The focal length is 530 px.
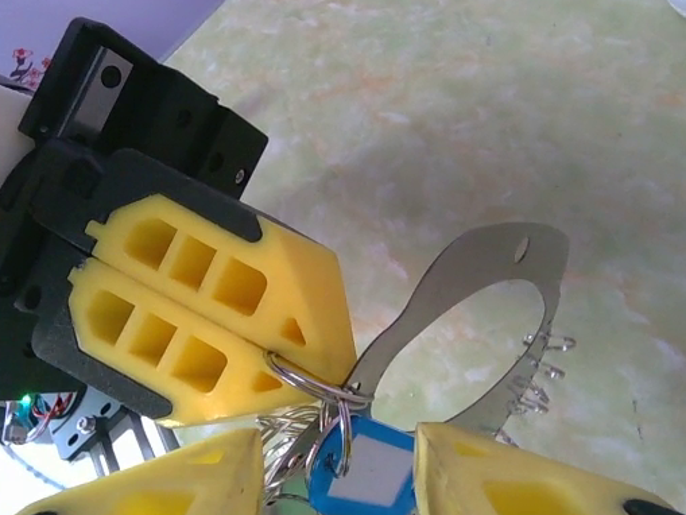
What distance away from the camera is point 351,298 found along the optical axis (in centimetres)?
34.7

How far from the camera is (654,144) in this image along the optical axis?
30.2cm

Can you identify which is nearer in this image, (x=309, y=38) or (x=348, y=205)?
(x=348, y=205)

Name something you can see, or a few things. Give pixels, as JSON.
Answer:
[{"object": "keyring", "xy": [402, 326]}, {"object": "small silver split ring", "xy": [312, 379]}]

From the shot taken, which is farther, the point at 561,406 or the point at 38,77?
the point at 38,77

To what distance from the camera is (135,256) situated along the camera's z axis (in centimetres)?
11.6

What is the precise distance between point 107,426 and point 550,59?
1.352ft

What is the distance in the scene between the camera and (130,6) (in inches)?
23.40

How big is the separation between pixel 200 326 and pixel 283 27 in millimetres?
452

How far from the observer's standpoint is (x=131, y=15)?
0.60 meters

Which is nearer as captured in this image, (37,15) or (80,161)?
(80,161)

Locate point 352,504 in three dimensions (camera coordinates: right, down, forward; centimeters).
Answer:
(0.2, 5.6, 11.9)

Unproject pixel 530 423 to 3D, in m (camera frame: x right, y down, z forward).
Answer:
(0.096, 0.085, 0.273)

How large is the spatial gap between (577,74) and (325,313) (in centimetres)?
30.3

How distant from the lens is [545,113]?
13.37 inches

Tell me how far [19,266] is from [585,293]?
26.5 cm

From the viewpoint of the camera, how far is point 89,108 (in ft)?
0.44

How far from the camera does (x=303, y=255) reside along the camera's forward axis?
119 millimetres
